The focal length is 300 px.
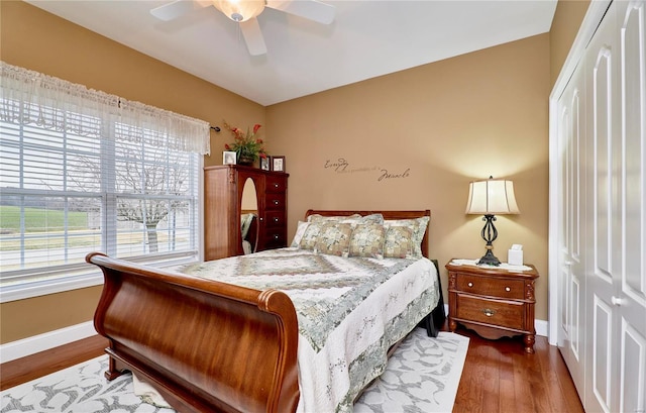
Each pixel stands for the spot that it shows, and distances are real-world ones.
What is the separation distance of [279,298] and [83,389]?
5.98 feet

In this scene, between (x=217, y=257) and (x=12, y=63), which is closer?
(x=12, y=63)

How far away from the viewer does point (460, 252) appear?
3.11 m

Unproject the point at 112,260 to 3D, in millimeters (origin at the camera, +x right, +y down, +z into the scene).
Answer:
(-1330, 338, 1876)

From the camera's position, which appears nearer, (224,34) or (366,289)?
(366,289)

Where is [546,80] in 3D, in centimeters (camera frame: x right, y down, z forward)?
(207, -117, 274)

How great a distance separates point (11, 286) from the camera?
2.34 metres

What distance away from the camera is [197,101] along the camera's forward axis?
12.0 feet

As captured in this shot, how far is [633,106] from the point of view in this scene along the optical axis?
43.3 inches

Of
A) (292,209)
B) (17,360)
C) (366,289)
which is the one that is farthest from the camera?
(292,209)

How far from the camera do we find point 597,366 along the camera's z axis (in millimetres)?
1479

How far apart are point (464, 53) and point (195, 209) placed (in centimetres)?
354

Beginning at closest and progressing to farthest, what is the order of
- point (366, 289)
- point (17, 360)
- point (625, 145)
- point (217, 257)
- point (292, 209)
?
point (625, 145) < point (366, 289) < point (17, 360) < point (217, 257) < point (292, 209)

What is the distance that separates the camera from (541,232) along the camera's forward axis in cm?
276

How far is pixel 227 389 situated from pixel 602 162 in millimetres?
2005

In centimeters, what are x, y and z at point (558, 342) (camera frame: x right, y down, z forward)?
(196, 114, 247)

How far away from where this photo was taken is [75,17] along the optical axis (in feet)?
8.41

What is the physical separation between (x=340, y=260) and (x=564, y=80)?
87.3 inches

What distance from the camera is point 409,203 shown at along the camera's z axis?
135 inches

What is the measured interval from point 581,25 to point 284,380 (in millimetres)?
2328

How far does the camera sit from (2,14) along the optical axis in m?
2.27

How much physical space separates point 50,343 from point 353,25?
3753 mm

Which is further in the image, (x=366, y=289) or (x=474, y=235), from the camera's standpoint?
(x=474, y=235)
